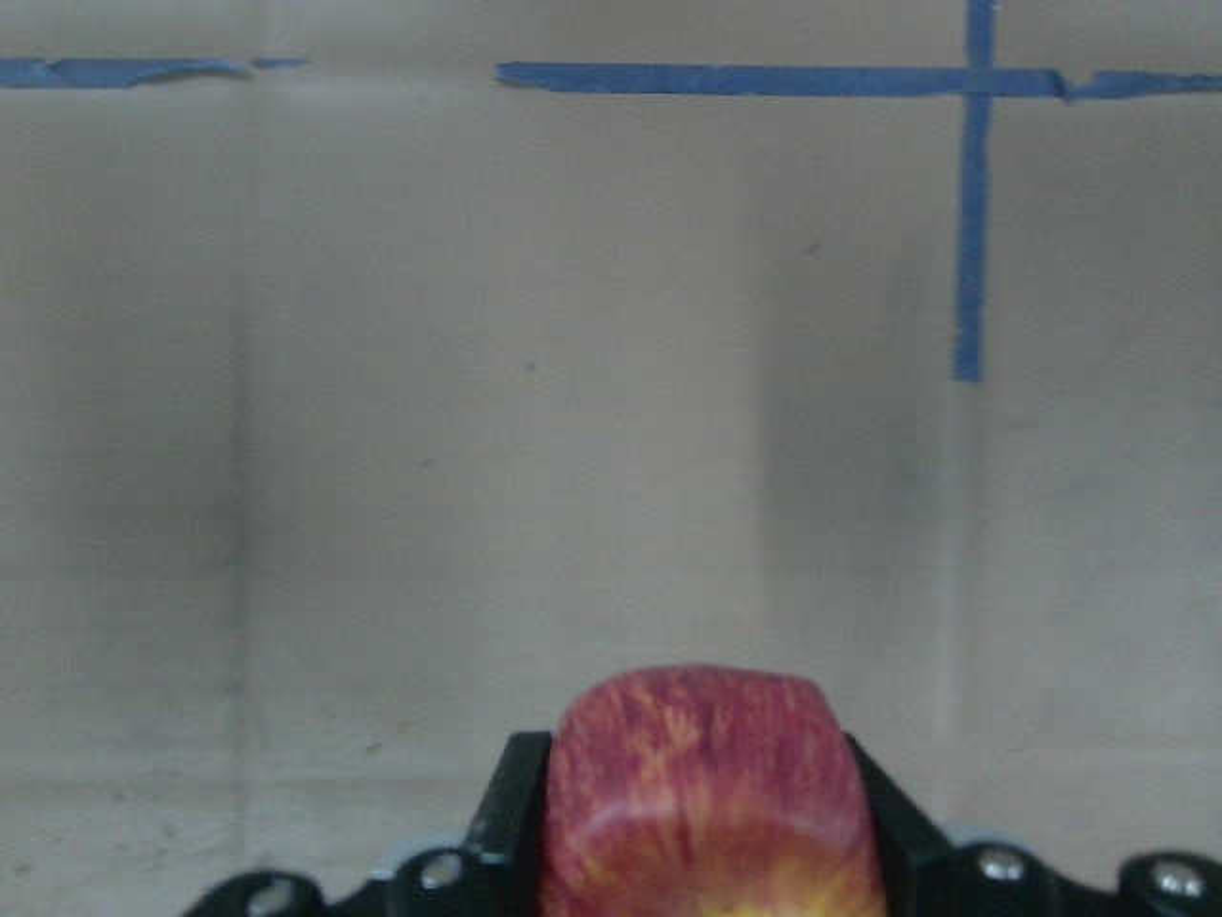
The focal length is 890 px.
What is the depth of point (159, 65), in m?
0.296
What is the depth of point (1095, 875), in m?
0.320
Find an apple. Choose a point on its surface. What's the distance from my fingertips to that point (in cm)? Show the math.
Where the fingertips would meet: at (680, 780), depth ≈ 16.0 cm
Apple: at (707, 797), depth ≈ 12.0 cm
Forward = object depth - fingertip depth = 12.0 - 16.0 = -4.0 cm
Right of the fingertips ≈ 0.1 cm
Down from the fingertips ≈ -1.2 cm
Total distance = √(forward² + right² + down²) = √((-4.0)² + 0.1² + (-1.2)²) = 4.2 cm
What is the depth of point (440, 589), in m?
0.307
